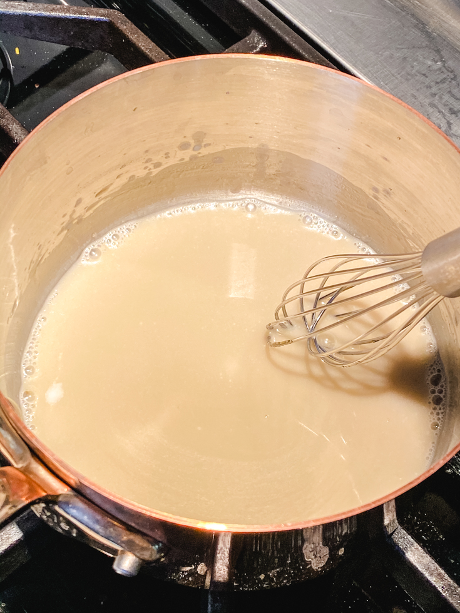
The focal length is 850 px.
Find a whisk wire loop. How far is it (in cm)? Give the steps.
Location: (358, 310)
Edges: (271, 331), (429, 285)
Size in the image = √((429 − 271)² + (331 − 285)²) = 165 px
Actual size ≈ 6.5 cm
Distance = focal length × actual size ÷ size in the image = 850 × 6.5 ÷ 165 = 33.5 cm
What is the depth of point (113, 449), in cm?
31.7
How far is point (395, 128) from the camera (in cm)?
30.3
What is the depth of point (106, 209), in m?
0.35
